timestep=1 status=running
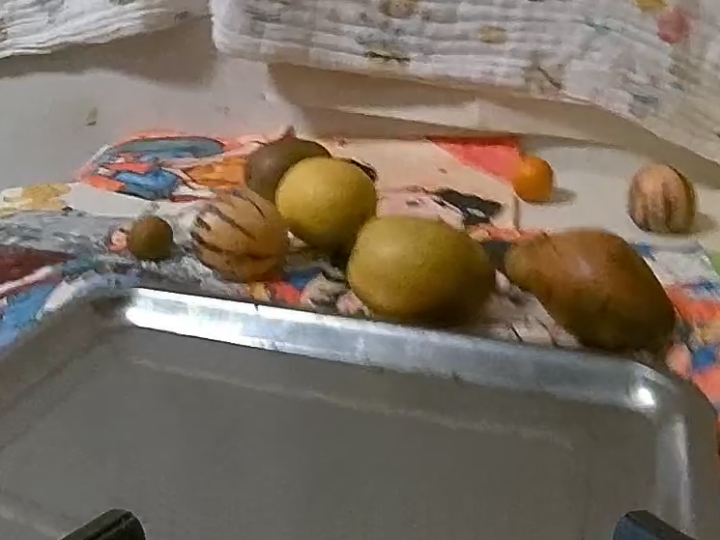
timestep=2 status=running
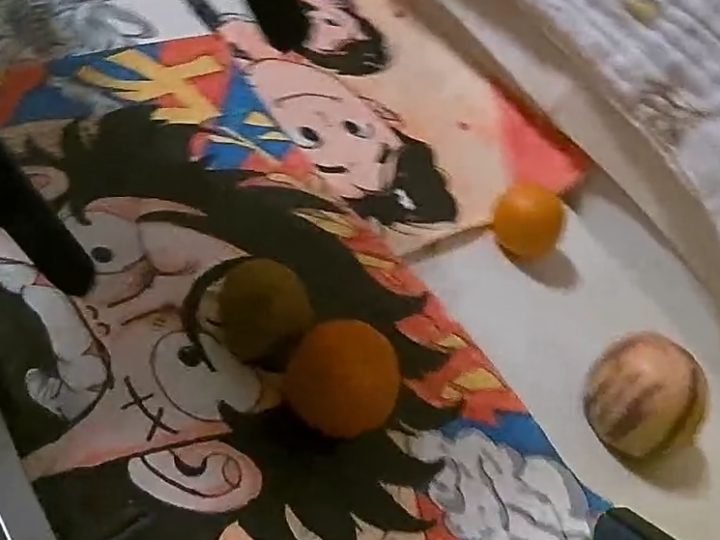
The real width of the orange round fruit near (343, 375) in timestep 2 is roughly 3.2 cm.
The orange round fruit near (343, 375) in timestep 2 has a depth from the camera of 20.1 cm.
